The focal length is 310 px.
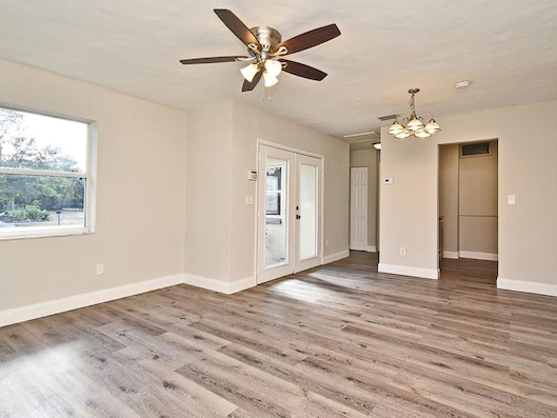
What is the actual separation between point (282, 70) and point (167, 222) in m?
2.93

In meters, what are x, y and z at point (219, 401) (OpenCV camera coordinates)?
(-0.36, 1.19, 1.95)

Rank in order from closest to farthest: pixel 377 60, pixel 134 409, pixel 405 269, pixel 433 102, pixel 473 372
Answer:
pixel 134 409 → pixel 473 372 → pixel 377 60 → pixel 433 102 → pixel 405 269

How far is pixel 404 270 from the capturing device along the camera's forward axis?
525cm

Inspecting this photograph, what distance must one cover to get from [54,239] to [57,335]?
3.56ft

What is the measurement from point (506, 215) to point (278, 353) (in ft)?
12.7

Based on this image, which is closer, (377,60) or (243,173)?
(377,60)

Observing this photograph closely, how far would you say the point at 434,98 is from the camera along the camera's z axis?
158 inches

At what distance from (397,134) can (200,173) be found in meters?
2.76

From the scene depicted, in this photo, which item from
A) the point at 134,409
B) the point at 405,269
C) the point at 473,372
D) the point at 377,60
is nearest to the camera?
the point at 134,409

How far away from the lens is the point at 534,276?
13.7 ft

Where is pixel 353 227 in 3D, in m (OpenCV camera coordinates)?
(1.95, 0.49, 8.13)

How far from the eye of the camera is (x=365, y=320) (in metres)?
3.24

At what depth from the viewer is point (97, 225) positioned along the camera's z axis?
383 centimetres

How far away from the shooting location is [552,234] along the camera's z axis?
4.07 meters

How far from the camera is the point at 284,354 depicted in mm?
2535

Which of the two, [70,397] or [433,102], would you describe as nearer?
[70,397]

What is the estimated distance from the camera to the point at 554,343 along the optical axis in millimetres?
2667

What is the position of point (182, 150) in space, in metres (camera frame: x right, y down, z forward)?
(-1.43, -0.88, 4.74)

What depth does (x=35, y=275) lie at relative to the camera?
3.34 metres

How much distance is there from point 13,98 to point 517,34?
459cm

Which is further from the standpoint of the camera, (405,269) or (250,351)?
(405,269)

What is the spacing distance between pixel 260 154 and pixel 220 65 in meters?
1.65
